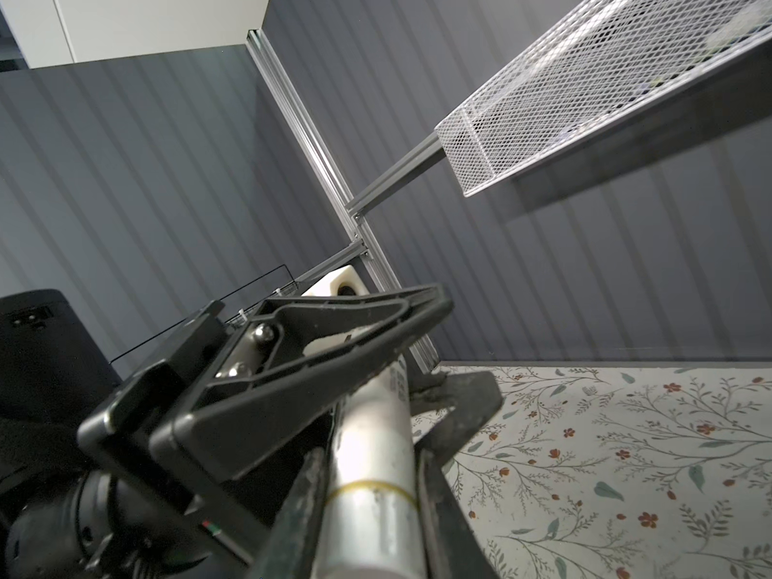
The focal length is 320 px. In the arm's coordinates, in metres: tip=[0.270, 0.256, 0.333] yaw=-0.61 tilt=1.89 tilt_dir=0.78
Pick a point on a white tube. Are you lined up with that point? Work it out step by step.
White tube: pixel (372, 531)
Spot straight below the gripper: (370, 467)
Error right in the image ~ 0.003 m
Error up in the image ~ -0.029 m
Image right, in the arm's axes = (cos(yaw), sin(yaw)) = (cos(-0.61), sin(-0.61)) = (0.820, -0.573)
Image up, in the arm's axes = (-sin(yaw), cos(yaw)) = (0.573, 0.820)
Move = error right * image right + error up * image up = 0.003 * (0.820, -0.573) + (-0.029) * (0.573, 0.820) = (-0.014, -0.025) m
Target = tip + move = (0.270, 0.256) + (-0.014, -0.025) = (0.256, 0.231) m
Length of the move = sqrt((-0.014)**2 + (-0.025)**2) = 0.029 m
Lined up (within 0.02 m)? 0.029 >= 0.02, so no
